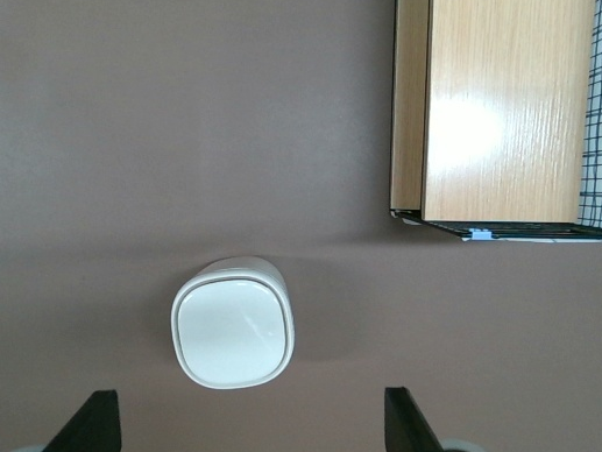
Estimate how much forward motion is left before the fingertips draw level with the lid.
12.7in
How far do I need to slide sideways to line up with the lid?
Left by 2.0in
